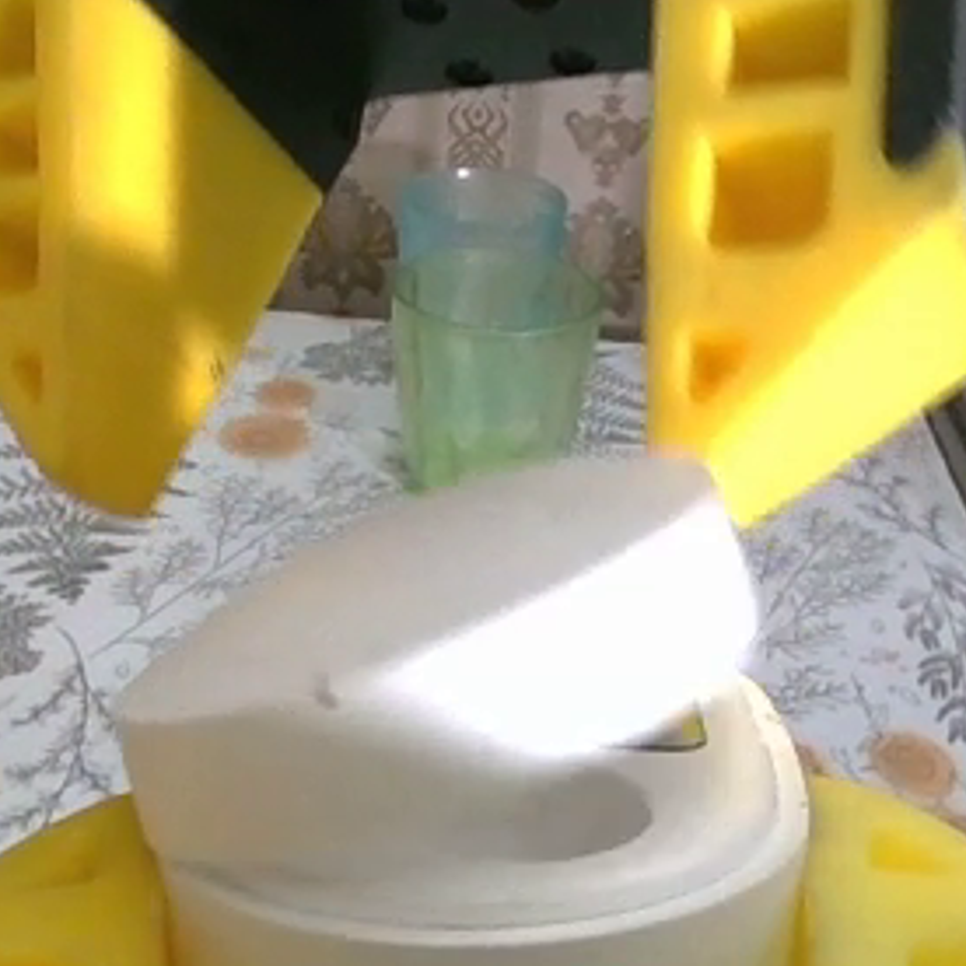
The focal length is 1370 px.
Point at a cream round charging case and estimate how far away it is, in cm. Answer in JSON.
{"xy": [470, 792], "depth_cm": 6.7}
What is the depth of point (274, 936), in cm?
6.7
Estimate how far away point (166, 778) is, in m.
0.072
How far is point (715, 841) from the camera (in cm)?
7.0
